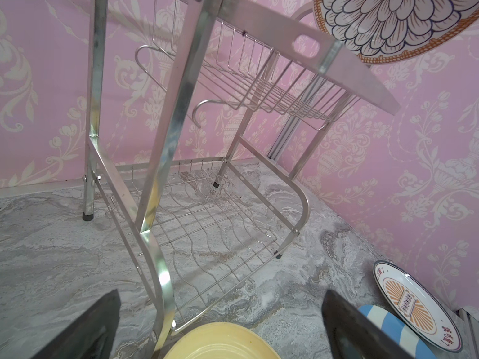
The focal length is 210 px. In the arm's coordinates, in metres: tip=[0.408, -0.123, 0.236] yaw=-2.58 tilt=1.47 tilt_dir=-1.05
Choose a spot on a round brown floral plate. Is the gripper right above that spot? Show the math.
Round brown floral plate: pixel (387, 30)
Where the gripper would land: below the picture
Gap right in the picture ≈ 0.163 m
Gap up in the picture ≈ 0.278 m
Picture right, in the arm's axes = (cos(yaw), sin(yaw)) = (cos(-2.58), sin(-2.58)) = (-0.846, -0.533)
Picture up, in the arm's axes = (-sin(yaw), cos(yaw)) = (0.533, -0.846)
Move = gap right × picture right + gap up × picture up = 0.163 × (-0.846, -0.533) + 0.278 × (0.533, -0.846) = (0.010, -0.322) m
Goal = tip + move = (0.408, -0.123) + (0.010, -0.322) = (0.418, -0.445) m
Distance to move = √(0.010² + (-0.322)²) = 0.322 m
Lined up (within 0.02 m)? 0.322 ≥ 0.02, so no
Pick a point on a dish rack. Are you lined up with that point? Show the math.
Dish rack: pixel (203, 214)
Where the gripper would land: below the picture
Gap right in the picture ≈ 0.045 m
Gap up in the picture ≈ 0.307 m
Picture right, in the arm's axes = (cos(yaw), sin(yaw)) = (cos(-2.58), sin(-2.58)) = (-0.846, -0.533)
Picture up, in the arm's axes = (-sin(yaw), cos(yaw)) = (0.533, -0.846)
Move = gap right × picture right + gap up × picture up = 0.045 × (-0.846, -0.533) + 0.307 × (0.533, -0.846) = (0.126, -0.284) m
Goal = tip + move = (0.408, -0.123) + (0.126, -0.284) = (0.534, -0.407) m
Distance to move = √(0.126² + (-0.284)²) = 0.311 m
Lined up (within 0.02 m)? 0.311 ≥ 0.02, so no
